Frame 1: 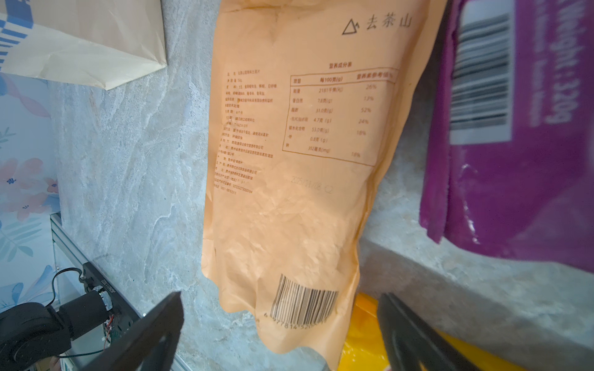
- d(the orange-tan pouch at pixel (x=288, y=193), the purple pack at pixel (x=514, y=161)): 11 centimetres
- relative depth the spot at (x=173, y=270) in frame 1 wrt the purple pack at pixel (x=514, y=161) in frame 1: 22 centimetres
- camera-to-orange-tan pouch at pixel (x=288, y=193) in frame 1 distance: 15 centimetres
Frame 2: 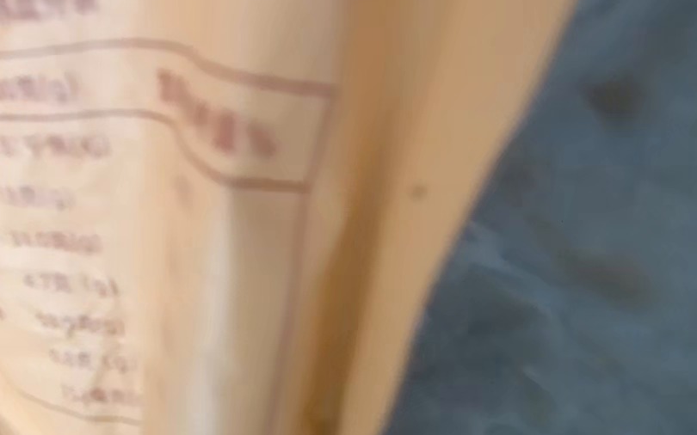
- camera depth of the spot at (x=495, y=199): 7 centimetres
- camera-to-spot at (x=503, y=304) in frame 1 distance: 12 centimetres
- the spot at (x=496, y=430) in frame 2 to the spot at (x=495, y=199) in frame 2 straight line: 3 centimetres
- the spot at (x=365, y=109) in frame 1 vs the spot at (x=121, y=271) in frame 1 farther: the spot at (x=121, y=271) in frame 1
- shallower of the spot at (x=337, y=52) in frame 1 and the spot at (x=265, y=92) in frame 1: the spot at (x=337, y=52) in frame 1
